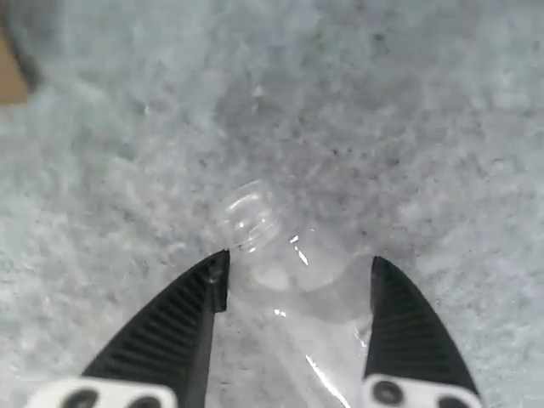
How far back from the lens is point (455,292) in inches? approx. 5.9 inches
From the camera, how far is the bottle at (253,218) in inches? approx. 5.4 inches
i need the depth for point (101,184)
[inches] approx. 5.2 inches
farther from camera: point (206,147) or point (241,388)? point (241,388)
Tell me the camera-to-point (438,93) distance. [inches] approx. 4.8 inches
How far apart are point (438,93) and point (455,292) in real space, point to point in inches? approx. 3.0 inches
